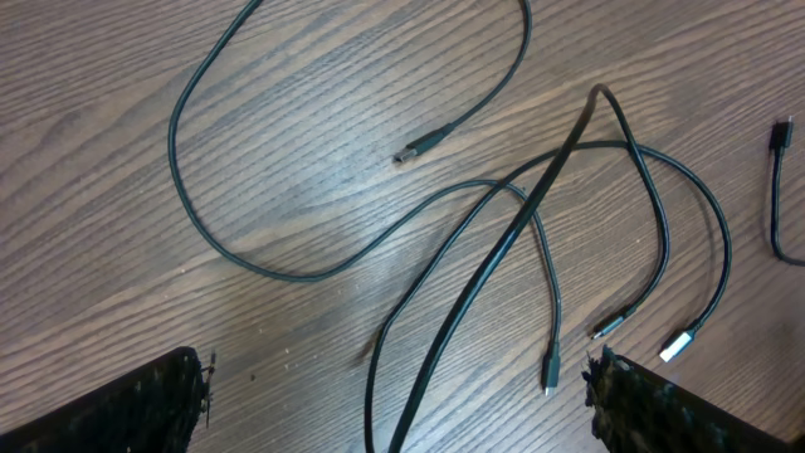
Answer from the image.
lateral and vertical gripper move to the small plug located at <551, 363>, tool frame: right 11 centimeters, down 16 centimeters
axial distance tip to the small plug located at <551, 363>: 16 centimeters
